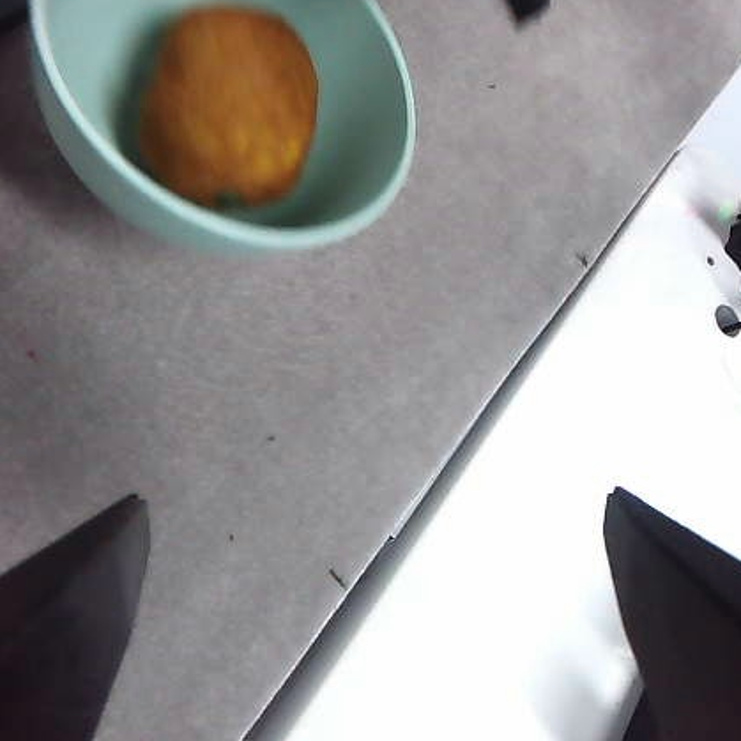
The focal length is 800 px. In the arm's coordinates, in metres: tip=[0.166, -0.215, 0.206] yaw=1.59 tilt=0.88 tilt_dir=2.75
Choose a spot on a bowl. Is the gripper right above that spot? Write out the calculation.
Bowl: at (84, 0)
Going straight down, the gripper lands at: (150, 611)
Error right in the image ≈ -0.056 m
Error up in the image ≈ 0.185 m
Image right, in the arm's axes = (cos(yaw), sin(yaw)) = (cos(1.59), sin(1.59)) = (-0.019, 1.000)
Image up, in the arm's axes = (-sin(yaw), cos(yaw)) = (-1.000, -0.019)
Move = error right · image right + error up · image up = -0.056 · (-0.019, 1.000) + 0.185 · (-1.000, -0.019) = (-0.184, -0.060) m
Target = tip + move = (0.166, -0.215) + (-0.184, -0.060) = (-0.018, -0.275) m
Length of the move = √((-0.184)² + (-0.060)²) = 0.194 m
Lined up (within 0.02 m)? 0.194 ≥ 0.02, so no
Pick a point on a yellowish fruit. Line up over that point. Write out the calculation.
Yellowish fruit: at (229, 105)
Going straight down, the gripper lands at: (150, 611)
Error right in the image ≈ -0.007 m (as if seen from straight overhead; perspective puts the point's pixel right of the landing spot)
Error up in the image ≈ 0.156 m
Image right, in the arm's axes = (cos(yaw), sin(yaw)) = (cos(1.59), sin(1.59)) = (-0.019, 1.000)
Image up, in the arm's axes = (-sin(yaw), cos(yaw)) = (-1.000, -0.019)
Move = error right · image right + error up · image up = -0.007 · (-0.019, 1.000) + 0.156 · (-1.000, -0.019) = (-0.156, -0.010) m
Target = tip + move = (0.166, -0.215) + (-0.156, -0.010) = (0.010, -0.225) m
Length of the move = √((-0.156)² + (-0.010)²) = 0.156 m
Lined up already (within 0.02 m)? 0.156 ≥ 0.02, so no
